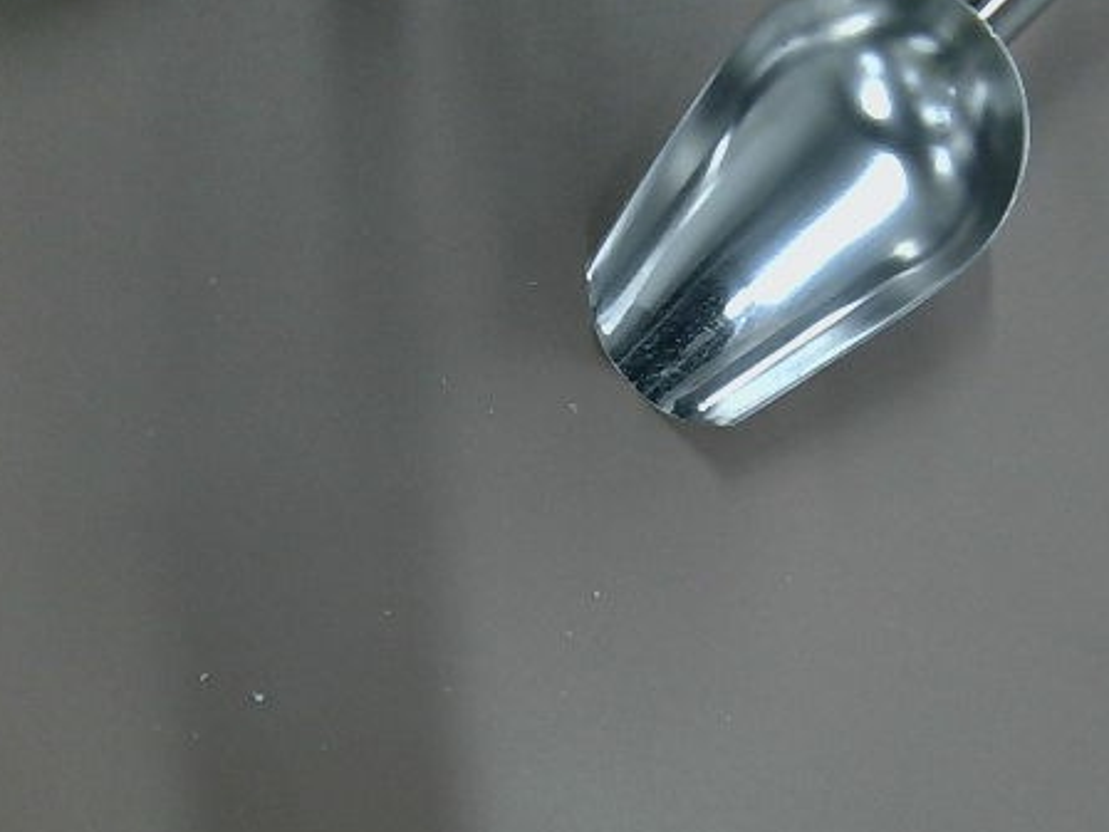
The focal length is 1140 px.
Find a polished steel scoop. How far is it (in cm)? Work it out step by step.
Pixel: (815, 201)
Edges: (727, 58), (949, 281)
Apparent span = √((949 - 727)² + (281 - 58)²) = 315 px
Actual span ≈ 9.5 cm
Depth = focal length × actual span / apparent span = 1140 × 9.5 / 315 = 34.4 cm
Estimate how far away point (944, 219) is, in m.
0.35
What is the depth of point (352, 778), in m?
0.38
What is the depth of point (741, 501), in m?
0.38
